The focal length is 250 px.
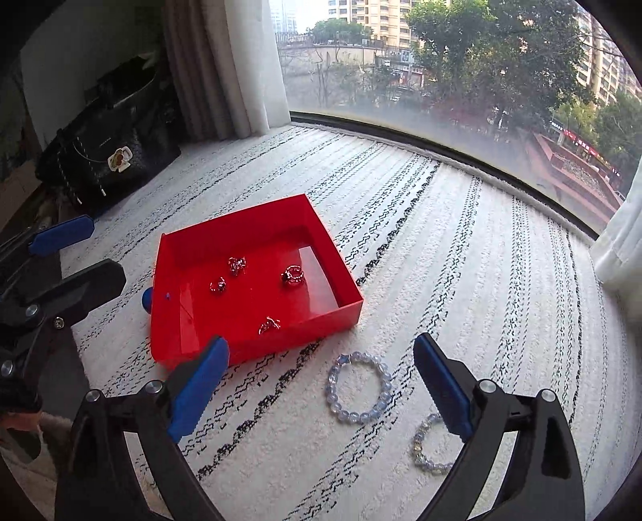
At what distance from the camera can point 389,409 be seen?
0.642ft

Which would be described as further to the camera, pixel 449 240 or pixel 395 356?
pixel 449 240

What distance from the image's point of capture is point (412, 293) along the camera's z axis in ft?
0.898

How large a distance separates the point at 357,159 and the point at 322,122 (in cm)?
22.6

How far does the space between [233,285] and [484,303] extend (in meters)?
0.314

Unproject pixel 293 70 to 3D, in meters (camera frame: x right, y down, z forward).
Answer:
(-0.075, -0.580, 0.554)

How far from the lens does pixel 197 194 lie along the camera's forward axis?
434 millimetres

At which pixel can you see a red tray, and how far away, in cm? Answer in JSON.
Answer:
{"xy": [193, 321], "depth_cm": 26.0}

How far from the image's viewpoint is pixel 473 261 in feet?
0.987

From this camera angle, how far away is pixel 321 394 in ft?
0.686

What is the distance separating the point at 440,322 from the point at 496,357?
3.30 inches

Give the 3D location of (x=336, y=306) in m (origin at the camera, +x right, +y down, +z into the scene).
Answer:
(0.019, 0.043, 0.267)

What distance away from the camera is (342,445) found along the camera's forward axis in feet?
0.579

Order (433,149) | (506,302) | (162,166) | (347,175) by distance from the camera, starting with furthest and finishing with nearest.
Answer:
(162,166)
(433,149)
(347,175)
(506,302)

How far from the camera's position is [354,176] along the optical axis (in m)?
0.437

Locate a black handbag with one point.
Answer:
[108,156]

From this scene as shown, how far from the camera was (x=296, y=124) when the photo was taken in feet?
2.109

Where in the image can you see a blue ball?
[147,300]

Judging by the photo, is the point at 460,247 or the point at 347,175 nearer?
the point at 460,247

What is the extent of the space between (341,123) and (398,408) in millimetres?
652
